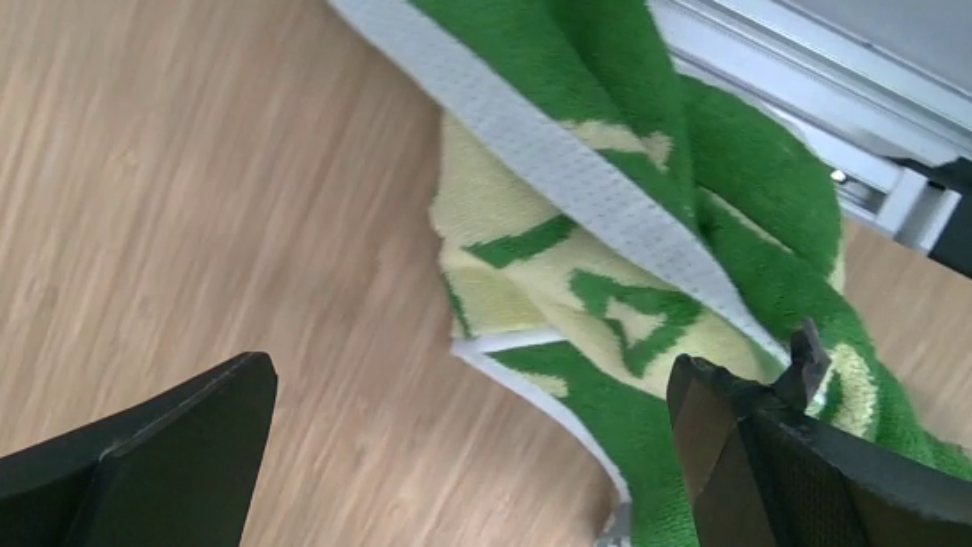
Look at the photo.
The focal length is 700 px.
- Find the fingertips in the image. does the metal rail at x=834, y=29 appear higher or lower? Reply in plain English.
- The metal rail at x=834, y=29 is higher in the image.
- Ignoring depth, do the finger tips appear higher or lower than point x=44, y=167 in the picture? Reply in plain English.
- The finger tips are lower in the picture.
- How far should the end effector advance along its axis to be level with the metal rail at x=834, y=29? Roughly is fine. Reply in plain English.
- Only counting the approach direction, the metal rail at x=834, y=29 is forward of the fingertip plane by 6 in.
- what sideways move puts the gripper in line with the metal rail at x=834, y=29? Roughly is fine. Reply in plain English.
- I need to move sideways to line up with the metal rail at x=834, y=29, and the move is 5 in right.
